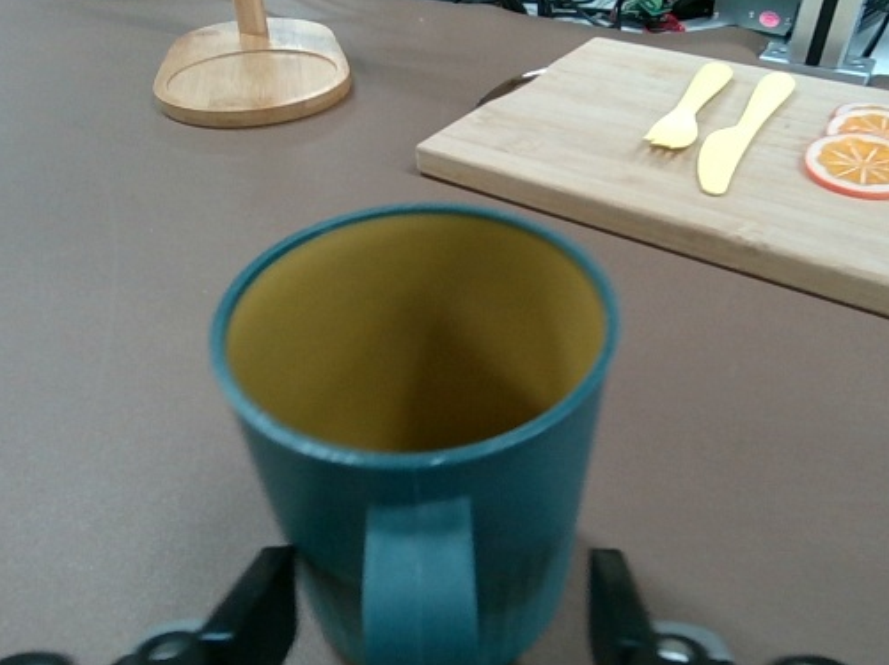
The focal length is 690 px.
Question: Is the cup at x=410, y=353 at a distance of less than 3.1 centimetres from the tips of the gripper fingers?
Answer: No

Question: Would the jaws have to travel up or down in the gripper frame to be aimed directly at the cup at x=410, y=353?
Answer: Up

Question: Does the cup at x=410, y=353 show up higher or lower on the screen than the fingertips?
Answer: Higher

